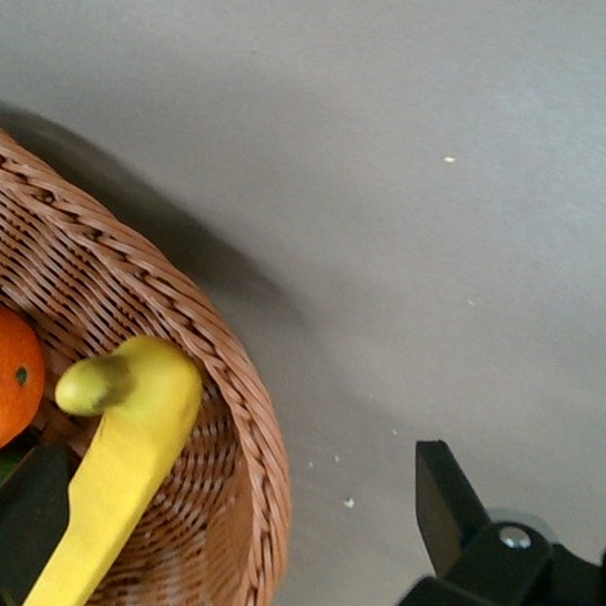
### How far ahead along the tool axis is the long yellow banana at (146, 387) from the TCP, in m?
0.048 m

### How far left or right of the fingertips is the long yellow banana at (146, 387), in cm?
left by 3.7 cm

